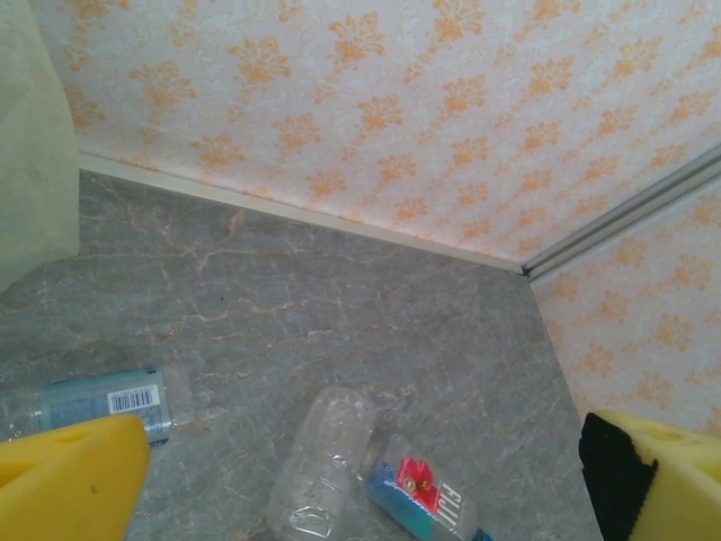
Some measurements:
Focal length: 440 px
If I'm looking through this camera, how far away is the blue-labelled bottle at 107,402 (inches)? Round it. 12 inches
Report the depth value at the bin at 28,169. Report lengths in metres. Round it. 0.14 metres
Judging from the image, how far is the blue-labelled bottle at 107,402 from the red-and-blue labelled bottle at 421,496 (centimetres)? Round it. 28 centimetres
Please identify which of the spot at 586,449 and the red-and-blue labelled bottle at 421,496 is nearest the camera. The spot at 586,449
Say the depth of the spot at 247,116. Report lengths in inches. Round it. 18 inches
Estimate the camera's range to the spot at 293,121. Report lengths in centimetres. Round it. 48 centimetres
